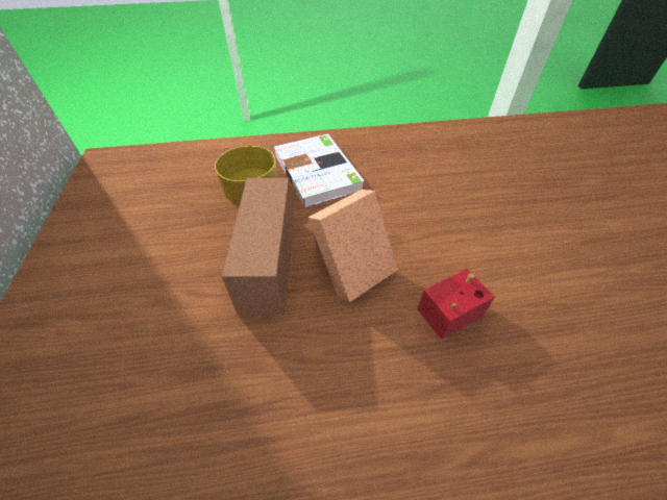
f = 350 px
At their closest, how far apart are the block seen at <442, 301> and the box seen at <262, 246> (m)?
0.187
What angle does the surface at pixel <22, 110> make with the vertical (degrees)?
0
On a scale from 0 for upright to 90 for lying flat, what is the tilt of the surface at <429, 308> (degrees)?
0
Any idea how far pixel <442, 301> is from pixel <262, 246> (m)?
0.242
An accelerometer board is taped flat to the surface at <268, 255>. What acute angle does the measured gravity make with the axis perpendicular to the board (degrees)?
0
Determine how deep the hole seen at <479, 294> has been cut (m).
0.008
